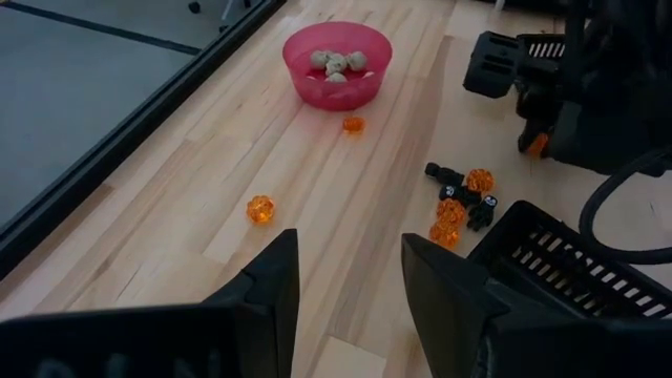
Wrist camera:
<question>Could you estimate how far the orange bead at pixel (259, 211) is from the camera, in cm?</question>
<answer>28.6 centimetres.</answer>
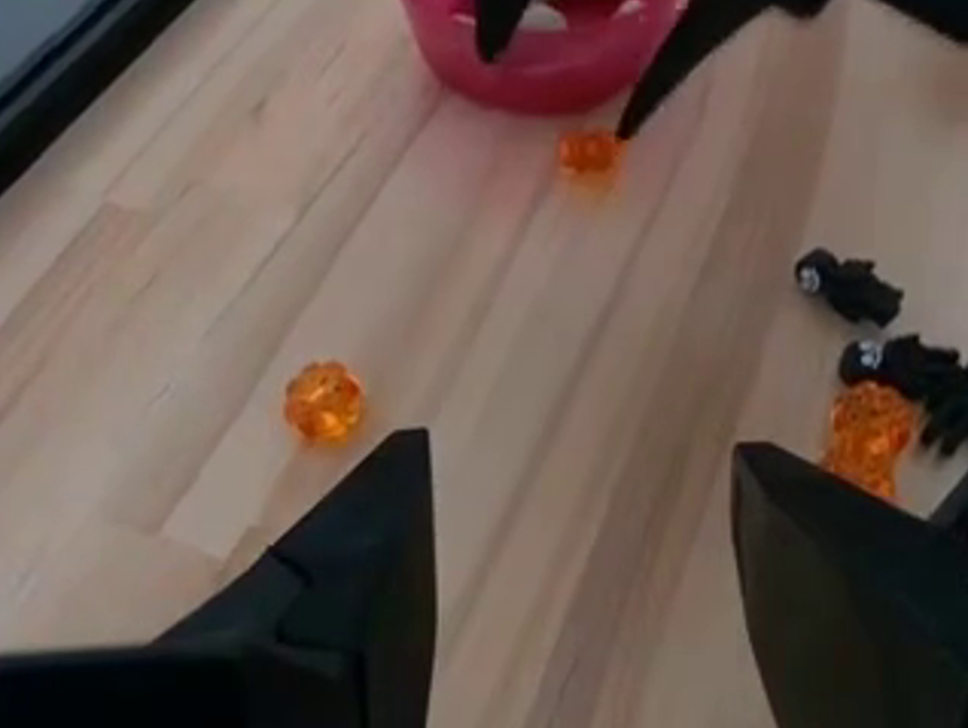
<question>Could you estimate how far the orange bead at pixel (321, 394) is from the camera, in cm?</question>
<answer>28.9 centimetres.</answer>
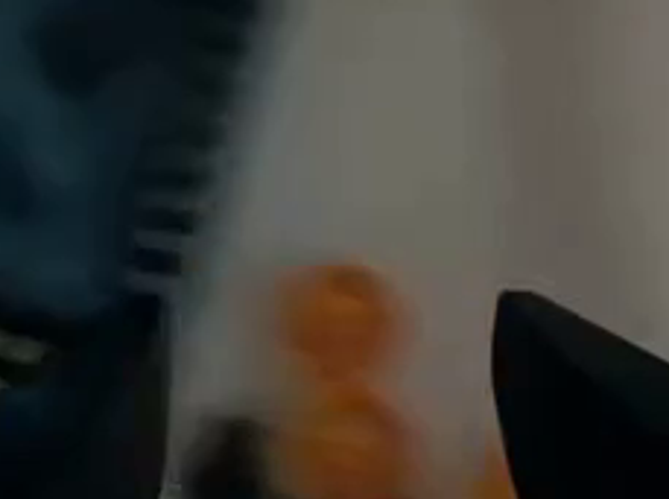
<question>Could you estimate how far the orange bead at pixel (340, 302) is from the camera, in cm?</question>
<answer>18.0 centimetres.</answer>
